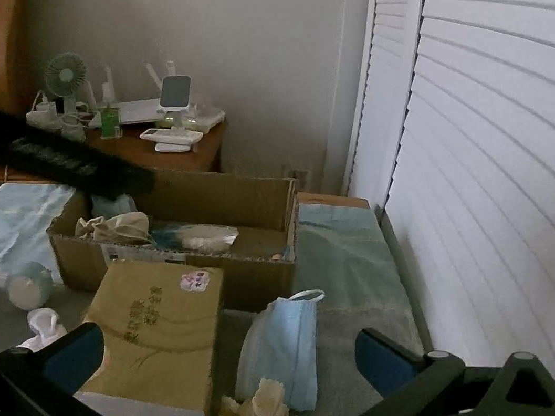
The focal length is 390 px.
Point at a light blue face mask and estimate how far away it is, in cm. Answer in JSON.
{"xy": [280, 341], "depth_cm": 27.4}
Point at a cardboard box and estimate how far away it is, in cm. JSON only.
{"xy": [260, 208], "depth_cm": 42.7}
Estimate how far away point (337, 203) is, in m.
0.51
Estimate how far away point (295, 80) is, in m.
0.92
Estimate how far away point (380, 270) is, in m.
0.39
